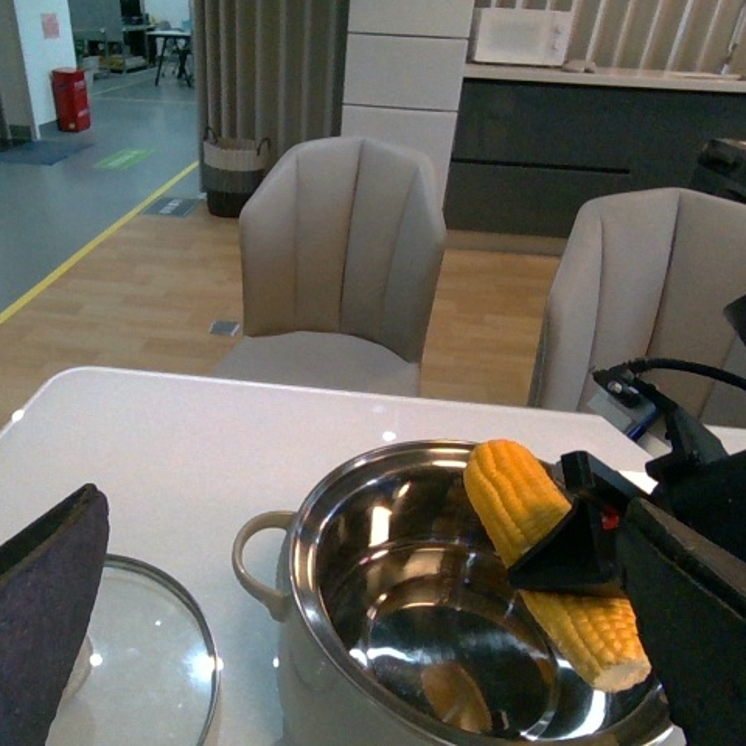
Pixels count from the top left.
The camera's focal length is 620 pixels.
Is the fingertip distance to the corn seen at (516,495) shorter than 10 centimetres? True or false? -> false
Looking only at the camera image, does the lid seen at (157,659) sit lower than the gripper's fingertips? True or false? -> true
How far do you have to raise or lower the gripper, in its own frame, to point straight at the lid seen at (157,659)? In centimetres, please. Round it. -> down 35 centimetres
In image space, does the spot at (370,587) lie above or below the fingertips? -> below
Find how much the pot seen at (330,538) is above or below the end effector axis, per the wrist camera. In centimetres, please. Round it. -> down 23 centimetres
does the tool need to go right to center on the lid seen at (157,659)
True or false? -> false
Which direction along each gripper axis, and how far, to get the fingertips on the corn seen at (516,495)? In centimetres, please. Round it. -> right 10 centimetres, down 14 centimetres, forward 18 centimetres
